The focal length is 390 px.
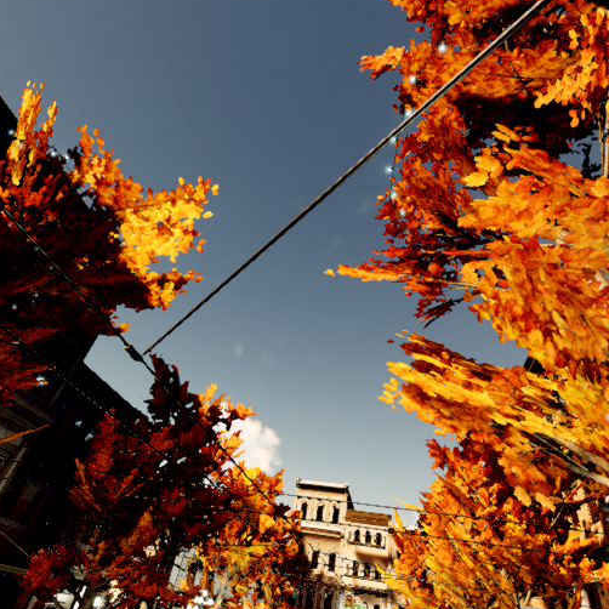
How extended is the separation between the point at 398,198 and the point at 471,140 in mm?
2534

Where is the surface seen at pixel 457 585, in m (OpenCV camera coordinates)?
(5.26, 9.58, 13.57)

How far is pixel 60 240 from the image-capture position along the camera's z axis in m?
7.27

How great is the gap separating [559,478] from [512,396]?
975 cm

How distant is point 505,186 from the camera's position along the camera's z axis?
2390 mm

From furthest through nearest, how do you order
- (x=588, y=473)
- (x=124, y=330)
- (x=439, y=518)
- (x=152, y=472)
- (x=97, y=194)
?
(x=439, y=518) → (x=152, y=472) → (x=124, y=330) → (x=97, y=194) → (x=588, y=473)

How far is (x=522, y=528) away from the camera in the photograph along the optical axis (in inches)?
382

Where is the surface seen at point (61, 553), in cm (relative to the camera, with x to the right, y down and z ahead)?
(-794, 812, 1306)

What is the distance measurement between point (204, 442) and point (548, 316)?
13991mm

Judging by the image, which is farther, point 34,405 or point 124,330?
point 34,405

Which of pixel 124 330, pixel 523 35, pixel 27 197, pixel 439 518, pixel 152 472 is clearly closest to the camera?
pixel 523 35

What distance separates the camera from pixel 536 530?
10988 millimetres

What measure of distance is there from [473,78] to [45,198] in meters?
8.36

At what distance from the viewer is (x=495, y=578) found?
10.5 meters

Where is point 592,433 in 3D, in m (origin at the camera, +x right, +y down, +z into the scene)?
(3.13, 1.39, 4.24)

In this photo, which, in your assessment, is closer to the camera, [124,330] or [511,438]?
[511,438]

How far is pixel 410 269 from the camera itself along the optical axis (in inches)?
257

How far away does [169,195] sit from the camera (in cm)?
797

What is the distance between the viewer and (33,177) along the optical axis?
7685 millimetres

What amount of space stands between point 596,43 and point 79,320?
1075 cm

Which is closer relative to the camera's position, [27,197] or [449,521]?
[27,197]

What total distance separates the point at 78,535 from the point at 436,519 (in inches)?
576

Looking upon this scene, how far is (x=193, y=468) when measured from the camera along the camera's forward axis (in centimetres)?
1460
